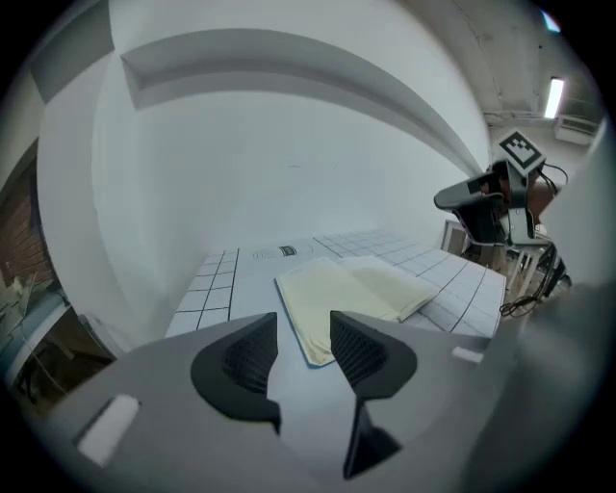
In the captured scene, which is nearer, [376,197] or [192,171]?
[192,171]

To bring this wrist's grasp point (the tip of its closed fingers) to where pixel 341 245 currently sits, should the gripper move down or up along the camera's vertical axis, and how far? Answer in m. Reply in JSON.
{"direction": "up", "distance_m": 0.052}

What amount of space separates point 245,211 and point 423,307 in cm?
54.8

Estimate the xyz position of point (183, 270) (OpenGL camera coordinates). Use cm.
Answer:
(-46.7, -9.6, -45.0)

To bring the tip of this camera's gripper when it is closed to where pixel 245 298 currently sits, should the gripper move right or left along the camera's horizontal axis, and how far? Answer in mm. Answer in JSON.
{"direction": "left", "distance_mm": 128}

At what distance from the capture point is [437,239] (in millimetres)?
1156

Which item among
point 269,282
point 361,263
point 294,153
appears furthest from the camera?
point 294,153

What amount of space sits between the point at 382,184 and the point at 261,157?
0.587 metres

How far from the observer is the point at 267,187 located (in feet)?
1.572

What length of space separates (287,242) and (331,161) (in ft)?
1.211

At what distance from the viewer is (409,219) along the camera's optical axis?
0.849 metres

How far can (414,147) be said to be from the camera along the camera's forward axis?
26.46 inches

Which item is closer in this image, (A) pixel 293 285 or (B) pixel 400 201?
(A) pixel 293 285

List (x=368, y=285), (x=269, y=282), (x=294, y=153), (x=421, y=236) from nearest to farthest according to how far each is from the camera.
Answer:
(x=368, y=285) < (x=269, y=282) < (x=294, y=153) < (x=421, y=236)

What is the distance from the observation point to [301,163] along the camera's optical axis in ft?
1.618

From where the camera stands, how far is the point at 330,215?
24.18 inches

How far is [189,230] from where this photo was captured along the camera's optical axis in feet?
1.380

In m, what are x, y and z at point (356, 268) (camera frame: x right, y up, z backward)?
(0.119, -0.056, -0.335)

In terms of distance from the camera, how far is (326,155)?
20.28 inches

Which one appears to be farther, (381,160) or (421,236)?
(421,236)

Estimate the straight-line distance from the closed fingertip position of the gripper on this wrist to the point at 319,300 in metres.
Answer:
0.139

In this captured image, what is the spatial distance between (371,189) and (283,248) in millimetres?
506

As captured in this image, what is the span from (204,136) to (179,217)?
27.7cm

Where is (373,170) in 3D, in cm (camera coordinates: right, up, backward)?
(32.2, 35.6, -62.0)

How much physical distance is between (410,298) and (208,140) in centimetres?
66.8

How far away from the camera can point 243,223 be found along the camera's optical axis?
490 millimetres

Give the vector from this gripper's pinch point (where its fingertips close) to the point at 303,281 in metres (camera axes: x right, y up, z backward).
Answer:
(-0.015, -0.024, -0.188)
